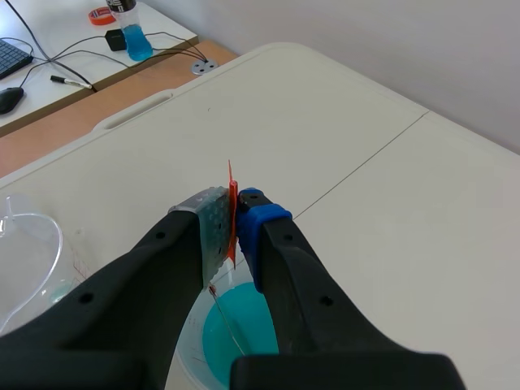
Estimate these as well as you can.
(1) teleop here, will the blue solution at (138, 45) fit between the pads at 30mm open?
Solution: No
